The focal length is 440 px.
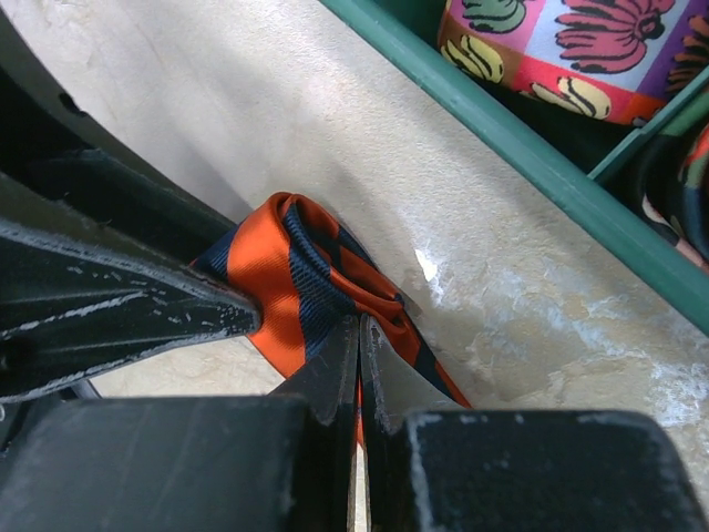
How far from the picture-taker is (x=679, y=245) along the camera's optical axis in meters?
0.082

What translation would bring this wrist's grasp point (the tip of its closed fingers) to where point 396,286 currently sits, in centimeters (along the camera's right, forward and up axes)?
(1.4, 1.4, 1.3)

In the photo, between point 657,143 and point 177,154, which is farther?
point 177,154

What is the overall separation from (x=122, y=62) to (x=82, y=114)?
0.114 meters

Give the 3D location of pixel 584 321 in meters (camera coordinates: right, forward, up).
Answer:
(0.069, 0.136, -0.015)

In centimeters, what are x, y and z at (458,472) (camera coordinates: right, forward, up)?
(0.7, 3.0, -1.4)

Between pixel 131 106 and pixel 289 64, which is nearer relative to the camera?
pixel 289 64

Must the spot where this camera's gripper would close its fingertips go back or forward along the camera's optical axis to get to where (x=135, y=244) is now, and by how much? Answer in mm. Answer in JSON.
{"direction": "back", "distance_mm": 27}

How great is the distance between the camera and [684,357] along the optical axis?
12.4cm

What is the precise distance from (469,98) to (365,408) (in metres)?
0.054

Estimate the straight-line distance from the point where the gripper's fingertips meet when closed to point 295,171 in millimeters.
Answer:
73

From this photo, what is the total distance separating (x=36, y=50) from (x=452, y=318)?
296mm

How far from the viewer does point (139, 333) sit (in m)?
0.137

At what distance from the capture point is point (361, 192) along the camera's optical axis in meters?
0.168

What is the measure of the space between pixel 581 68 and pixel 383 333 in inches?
3.24

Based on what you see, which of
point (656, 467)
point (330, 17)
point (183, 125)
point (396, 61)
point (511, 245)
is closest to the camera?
point (656, 467)

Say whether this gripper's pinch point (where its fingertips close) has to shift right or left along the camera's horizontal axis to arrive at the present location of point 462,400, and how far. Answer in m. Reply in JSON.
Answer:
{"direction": "right", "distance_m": 0.036}

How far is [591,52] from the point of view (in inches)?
3.05

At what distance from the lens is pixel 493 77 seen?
88mm

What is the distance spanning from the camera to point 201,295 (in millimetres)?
133

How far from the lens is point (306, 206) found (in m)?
0.145

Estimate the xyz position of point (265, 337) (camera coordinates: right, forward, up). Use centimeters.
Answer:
(-3.3, 14.9, -2.2)

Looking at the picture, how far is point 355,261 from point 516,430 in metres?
0.121

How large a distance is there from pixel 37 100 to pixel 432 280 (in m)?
0.134

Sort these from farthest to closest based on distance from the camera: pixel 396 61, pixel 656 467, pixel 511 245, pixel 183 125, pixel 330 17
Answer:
pixel 183 125 → pixel 330 17 → pixel 511 245 → pixel 396 61 → pixel 656 467

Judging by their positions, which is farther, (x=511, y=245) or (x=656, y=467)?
(x=511, y=245)

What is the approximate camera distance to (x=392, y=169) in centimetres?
16.2
